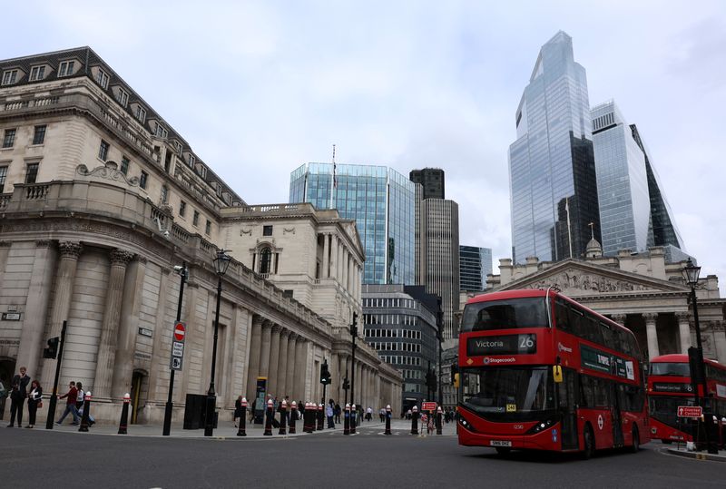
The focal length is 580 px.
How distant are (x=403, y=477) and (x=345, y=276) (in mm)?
59755

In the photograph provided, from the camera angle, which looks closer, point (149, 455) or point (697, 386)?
point (149, 455)

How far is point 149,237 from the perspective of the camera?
1020 inches

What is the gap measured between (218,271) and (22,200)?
10.4 metres

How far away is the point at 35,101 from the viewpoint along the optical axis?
4138 centimetres

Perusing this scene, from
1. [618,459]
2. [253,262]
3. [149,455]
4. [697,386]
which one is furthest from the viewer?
[253,262]

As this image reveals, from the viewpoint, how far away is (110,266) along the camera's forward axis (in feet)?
81.5

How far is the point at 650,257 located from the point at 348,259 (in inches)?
1538

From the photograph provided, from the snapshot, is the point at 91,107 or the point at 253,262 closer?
the point at 91,107

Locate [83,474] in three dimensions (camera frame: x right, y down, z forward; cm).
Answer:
(-414, 340, 857)

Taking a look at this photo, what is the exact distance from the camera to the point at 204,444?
15664 millimetres

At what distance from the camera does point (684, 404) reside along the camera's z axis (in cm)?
2638

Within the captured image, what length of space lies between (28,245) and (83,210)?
288cm

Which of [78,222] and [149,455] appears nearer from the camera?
[149,455]

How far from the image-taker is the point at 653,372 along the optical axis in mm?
27688

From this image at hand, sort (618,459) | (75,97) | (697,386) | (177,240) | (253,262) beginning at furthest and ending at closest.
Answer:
1. (253,262)
2. (75,97)
3. (177,240)
4. (697,386)
5. (618,459)

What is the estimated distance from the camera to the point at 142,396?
85.3 ft

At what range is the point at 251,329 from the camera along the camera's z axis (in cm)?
3791

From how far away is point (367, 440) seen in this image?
72.9 feet

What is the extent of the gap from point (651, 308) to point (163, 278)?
6130cm

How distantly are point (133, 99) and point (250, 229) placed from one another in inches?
728

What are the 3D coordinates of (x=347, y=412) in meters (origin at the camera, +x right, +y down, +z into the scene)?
(-0.77, 8.14, 28.02)

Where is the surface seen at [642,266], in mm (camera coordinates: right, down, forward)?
(36362, 2838, 75312)
